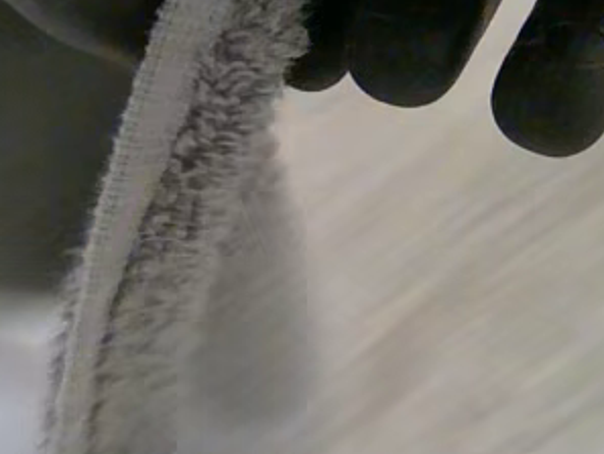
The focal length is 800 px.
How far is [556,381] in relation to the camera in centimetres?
54.0

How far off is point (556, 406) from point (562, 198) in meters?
0.139

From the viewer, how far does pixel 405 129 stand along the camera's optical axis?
62.3 centimetres

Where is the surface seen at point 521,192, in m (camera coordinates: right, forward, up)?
(0.156, 0.570, 0.025)

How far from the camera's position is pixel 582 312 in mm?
538

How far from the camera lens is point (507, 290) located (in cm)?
56.5

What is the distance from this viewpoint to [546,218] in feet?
1.834

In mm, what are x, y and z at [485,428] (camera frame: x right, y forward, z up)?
(124, 559, -136)

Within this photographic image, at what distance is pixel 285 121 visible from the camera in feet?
2.232

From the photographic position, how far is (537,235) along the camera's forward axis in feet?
1.837

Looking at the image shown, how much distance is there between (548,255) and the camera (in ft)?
1.820

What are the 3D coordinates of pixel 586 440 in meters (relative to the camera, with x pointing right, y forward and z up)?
(0.182, 0.526, -0.135)

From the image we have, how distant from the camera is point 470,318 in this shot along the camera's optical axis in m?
0.575

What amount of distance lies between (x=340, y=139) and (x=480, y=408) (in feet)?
0.764
